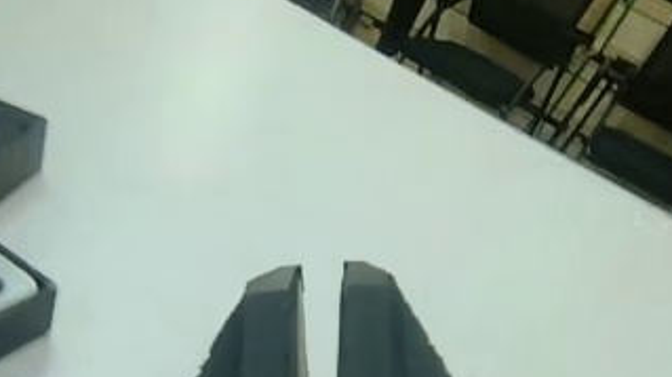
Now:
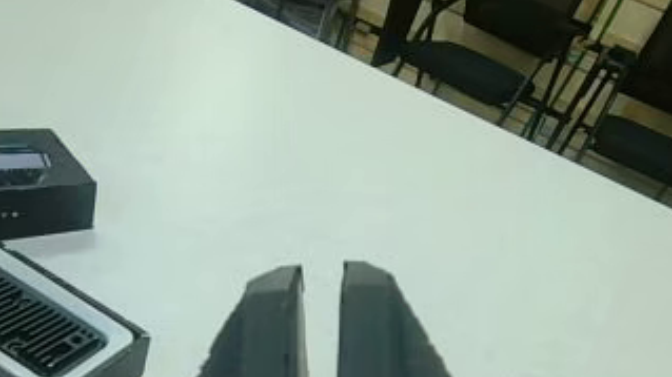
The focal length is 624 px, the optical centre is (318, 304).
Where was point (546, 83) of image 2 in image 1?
[546, 89]
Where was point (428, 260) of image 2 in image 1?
[400, 240]
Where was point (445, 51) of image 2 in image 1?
[446, 50]
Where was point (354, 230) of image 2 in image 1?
[322, 202]
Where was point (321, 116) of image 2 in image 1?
[301, 86]
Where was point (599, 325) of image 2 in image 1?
[578, 323]
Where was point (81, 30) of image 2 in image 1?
out of view
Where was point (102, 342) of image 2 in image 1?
out of view
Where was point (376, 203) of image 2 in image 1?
[349, 177]
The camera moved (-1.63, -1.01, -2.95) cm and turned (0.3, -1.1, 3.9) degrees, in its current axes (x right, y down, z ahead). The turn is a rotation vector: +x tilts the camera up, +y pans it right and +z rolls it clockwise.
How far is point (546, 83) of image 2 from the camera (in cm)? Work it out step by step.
In image 1: (546, 89)
Lens distortion: small
Corrected for the turn = (546, 89) rotated by (-0.3, 1.1, -3.9) degrees = (544, 76)
Shift in y = 76 - 83 = -7 px, too small to triangulate
Estimated depth: about 246.3 cm
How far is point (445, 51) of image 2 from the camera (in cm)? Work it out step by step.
In image 1: (446, 50)
Lens distortion: small
Corrected for the turn = (446, 50) rotated by (-0.3, 1.1, -3.9) degrees = (441, 44)
Shift in y = 44 - 51 = -7 px, too small to triangulate
Estimated depth: about 228.5 cm
